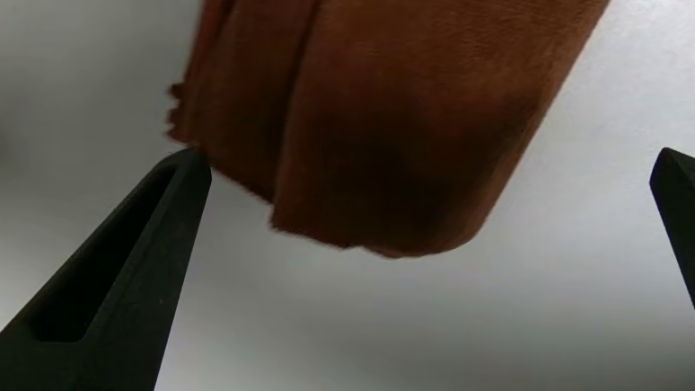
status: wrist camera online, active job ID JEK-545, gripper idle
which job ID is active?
JEK-545

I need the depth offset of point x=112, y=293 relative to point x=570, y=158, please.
Around -10.8cm.

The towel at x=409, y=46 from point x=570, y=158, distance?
Around 7.8cm.

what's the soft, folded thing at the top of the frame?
a folded cloth

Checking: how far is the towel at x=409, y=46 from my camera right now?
Around 15.2cm.

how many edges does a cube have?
12 edges

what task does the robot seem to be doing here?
The open gripper seems to be lining up to grasp a folded piece of fabric.

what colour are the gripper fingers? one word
Black

